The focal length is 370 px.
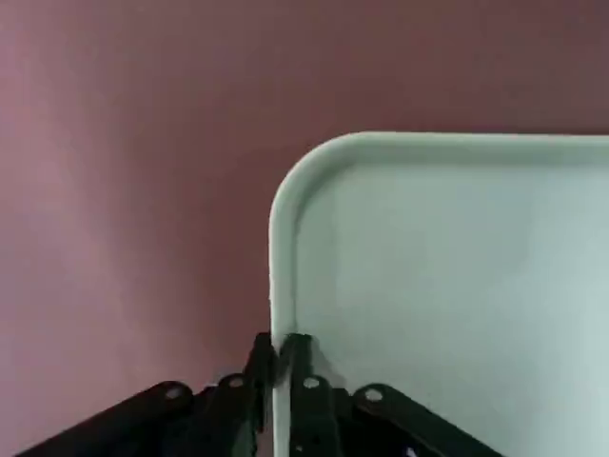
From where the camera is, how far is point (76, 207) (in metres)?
0.141

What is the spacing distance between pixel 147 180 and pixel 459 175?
0.116m

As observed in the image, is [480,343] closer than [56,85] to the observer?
No

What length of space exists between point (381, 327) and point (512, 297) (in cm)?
5.5

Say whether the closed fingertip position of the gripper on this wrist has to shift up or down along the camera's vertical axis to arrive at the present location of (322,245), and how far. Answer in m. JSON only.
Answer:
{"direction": "up", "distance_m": 0.046}

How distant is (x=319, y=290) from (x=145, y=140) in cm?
8.7

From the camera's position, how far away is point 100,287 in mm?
151

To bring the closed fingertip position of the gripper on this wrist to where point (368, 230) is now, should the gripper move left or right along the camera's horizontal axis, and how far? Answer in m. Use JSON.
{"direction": "right", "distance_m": 0.032}

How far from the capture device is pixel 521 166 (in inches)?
5.30

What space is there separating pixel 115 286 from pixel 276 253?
0.228 feet

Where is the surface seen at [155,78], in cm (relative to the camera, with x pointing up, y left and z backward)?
(5.4, 5.2, -12.7)

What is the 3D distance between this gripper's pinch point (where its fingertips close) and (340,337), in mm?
24

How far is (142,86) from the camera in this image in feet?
0.420

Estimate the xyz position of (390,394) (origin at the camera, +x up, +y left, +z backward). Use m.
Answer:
(-0.044, -0.023, -0.102)

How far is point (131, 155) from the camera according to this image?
0.443 feet

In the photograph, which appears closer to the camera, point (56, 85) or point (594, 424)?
point (56, 85)

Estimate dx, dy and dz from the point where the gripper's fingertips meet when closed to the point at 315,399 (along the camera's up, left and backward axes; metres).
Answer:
(0.005, -0.011, 0.055)

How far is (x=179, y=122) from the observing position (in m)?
0.131

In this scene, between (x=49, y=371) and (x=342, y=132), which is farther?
(x=49, y=371)

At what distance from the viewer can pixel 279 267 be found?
14.1 cm

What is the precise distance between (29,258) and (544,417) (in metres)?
0.230

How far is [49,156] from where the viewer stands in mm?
135

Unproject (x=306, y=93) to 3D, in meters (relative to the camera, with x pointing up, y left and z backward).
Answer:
(0.049, 0.000, -0.128)

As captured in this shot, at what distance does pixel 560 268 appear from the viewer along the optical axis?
0.483 ft

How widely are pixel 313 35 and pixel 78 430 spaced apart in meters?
0.132
